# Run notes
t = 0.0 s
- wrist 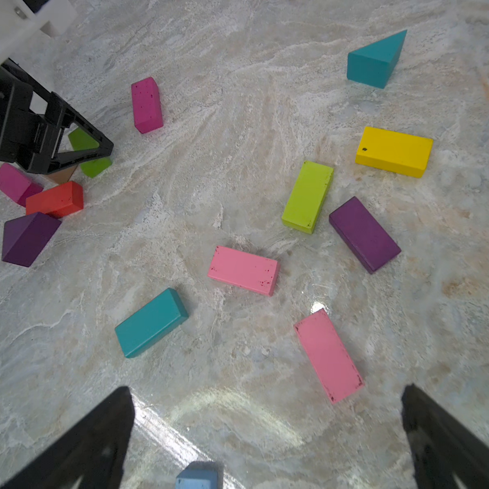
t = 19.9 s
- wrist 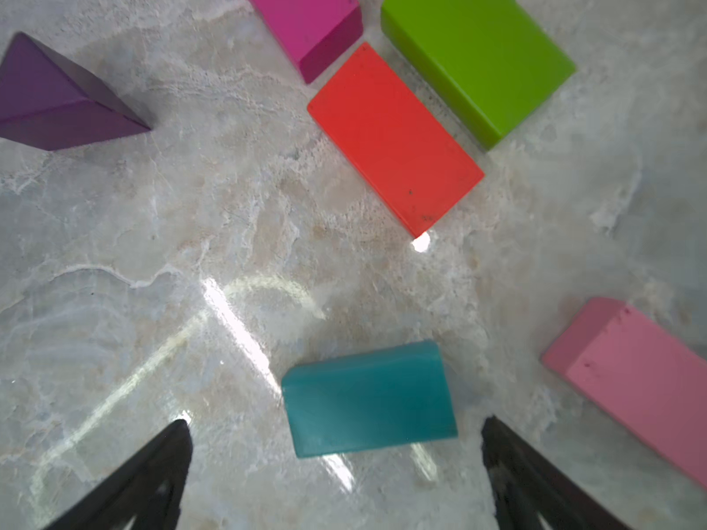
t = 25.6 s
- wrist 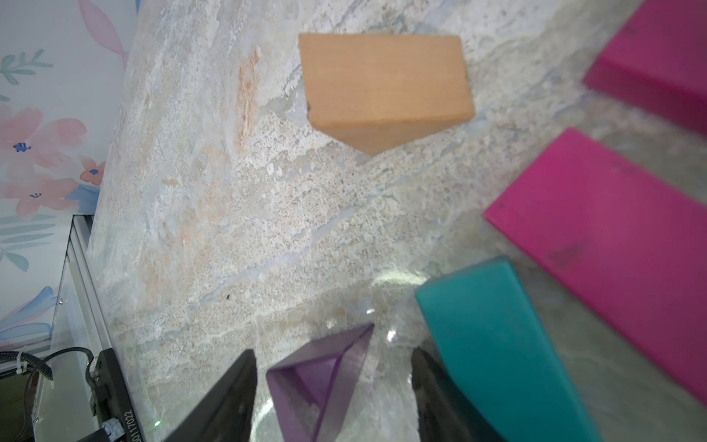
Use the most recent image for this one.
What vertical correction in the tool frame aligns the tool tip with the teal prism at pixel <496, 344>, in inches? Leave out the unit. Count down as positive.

-1.0

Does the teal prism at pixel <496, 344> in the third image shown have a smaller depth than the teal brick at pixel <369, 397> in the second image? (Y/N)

Y.

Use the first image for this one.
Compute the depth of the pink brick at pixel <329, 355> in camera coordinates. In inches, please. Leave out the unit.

8.3

